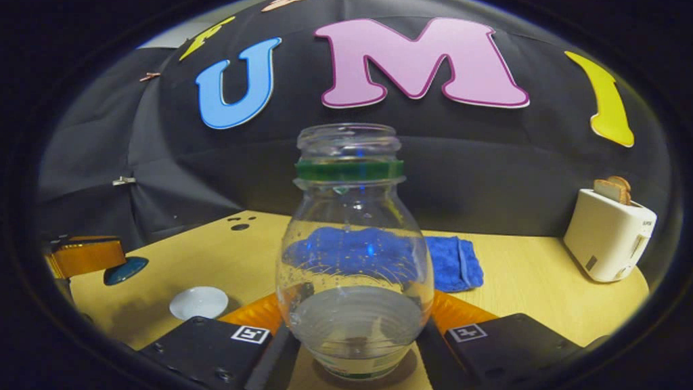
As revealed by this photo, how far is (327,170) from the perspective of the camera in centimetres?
7.0

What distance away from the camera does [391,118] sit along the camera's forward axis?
13.60 inches

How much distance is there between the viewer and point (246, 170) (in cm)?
51.7

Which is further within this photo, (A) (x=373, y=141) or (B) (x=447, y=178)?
(B) (x=447, y=178)

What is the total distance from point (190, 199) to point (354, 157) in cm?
65.7

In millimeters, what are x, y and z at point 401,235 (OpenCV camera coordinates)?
(20, 17, 72)

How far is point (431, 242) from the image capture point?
33.5 centimetres

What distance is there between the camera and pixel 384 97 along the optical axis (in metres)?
0.33

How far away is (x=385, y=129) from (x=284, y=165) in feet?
1.42

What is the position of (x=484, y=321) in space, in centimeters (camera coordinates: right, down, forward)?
(6.6, 6.5, 5.9)

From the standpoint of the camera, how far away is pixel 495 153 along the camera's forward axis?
0.30 meters

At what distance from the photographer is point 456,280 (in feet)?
0.74

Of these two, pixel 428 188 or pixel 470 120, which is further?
pixel 428 188

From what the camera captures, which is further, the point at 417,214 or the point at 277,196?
the point at 277,196

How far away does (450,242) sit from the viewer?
0.32m

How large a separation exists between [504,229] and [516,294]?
23.2 cm

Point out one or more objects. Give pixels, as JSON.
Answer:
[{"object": "water bottle", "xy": [355, 256]}]

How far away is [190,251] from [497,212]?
72.4 cm
